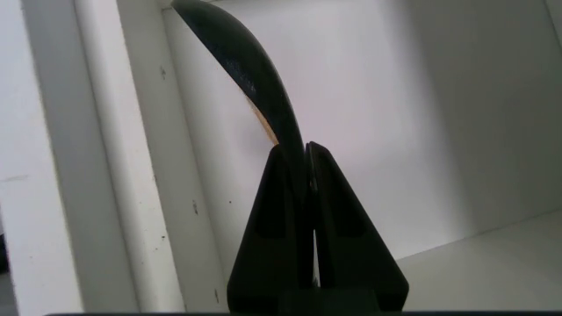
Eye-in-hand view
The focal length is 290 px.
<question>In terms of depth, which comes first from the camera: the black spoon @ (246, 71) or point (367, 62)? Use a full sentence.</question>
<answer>Comparing the black spoon @ (246, 71) and point (367, 62), the smaller distance from the camera belongs to the black spoon @ (246, 71).</answer>
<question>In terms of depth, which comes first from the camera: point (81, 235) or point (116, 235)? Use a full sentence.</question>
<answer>Comparing point (81, 235) and point (116, 235), the smaller distance from the camera belongs to point (81, 235).</answer>
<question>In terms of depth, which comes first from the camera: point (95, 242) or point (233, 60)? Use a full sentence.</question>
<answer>Comparing point (95, 242) and point (233, 60), the smaller distance from the camera belongs to point (233, 60).</answer>
